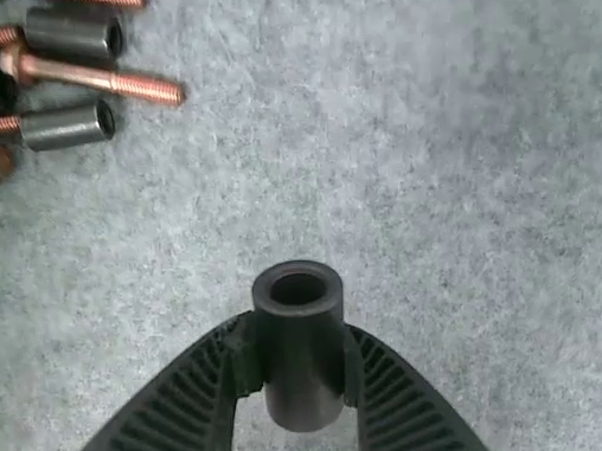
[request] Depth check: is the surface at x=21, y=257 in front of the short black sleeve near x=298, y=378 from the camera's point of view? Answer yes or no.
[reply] No.
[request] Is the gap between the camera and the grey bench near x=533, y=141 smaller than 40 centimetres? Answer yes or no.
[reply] Yes.
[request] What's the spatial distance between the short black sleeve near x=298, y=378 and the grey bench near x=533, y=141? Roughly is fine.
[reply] 18 centimetres.
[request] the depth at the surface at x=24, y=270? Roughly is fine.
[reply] 26 centimetres.
